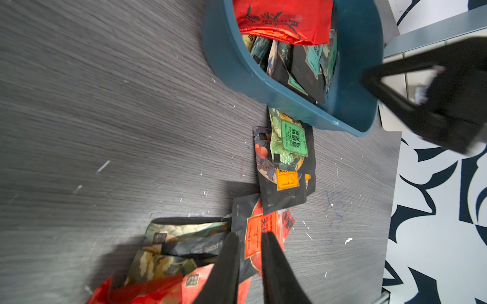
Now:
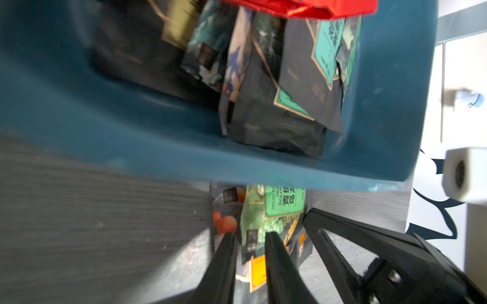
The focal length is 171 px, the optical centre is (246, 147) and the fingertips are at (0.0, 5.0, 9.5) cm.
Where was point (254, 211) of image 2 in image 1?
[276, 144]
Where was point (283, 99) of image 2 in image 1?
[292, 82]
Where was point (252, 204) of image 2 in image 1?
[275, 141]
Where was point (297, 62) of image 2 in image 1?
[298, 63]
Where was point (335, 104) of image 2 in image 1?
[320, 88]
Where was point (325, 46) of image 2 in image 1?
[312, 56]
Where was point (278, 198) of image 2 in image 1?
[289, 142]
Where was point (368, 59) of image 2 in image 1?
[345, 64]
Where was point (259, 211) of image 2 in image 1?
[279, 145]
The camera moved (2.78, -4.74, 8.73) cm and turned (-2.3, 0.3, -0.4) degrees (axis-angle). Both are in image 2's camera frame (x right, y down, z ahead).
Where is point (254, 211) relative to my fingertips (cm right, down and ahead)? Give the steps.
In image 1: (276, 144)
Lens distortion: small
Without the rotation = (276, 144) rotated by (2.3, -0.3, 0.4) degrees = (275, 137)
Disparity in y = 137 − 211 = -74 px
Pixels from centre = 137 − 147 = -10 px
Depth = (focal length × move down − pixels from centre × move ahead) / disparity = (171 × (-4.74) − (-10) × 8.73) / (-74) = (-810.54 − (-87.3)) / (-74) = -723.24 / (-74) = 9.8 cm
Right of the camera ≈ 0.5 cm
Down from the camera ≈ 3.4 cm
From the fingertips = (right, down, depth) − fingertips = (0.5, 3.4, 9.8) − (0.0, 5.0, 9.5) = (0.5, -1.6, 0.3) cm
If I closed now, would that point be between the fingertips? maybe
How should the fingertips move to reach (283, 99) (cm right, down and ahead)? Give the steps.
In image 1: (292, 82)
Lens distortion: small, but non-square pixels can throw off triangulation
Depth ≈ 8.1 cm
Right of the camera ≈ 1.7 cm
Down from the camera ≈ -2.1 cm
From the fingertips = (right, down, depth) − fingertips = (1.7, -2.1, 8.1) − (0.0, 5.0, 9.5) = (1.7, -7.1, -1.4) cm
If I closed now, would that point be between the fingertips? no
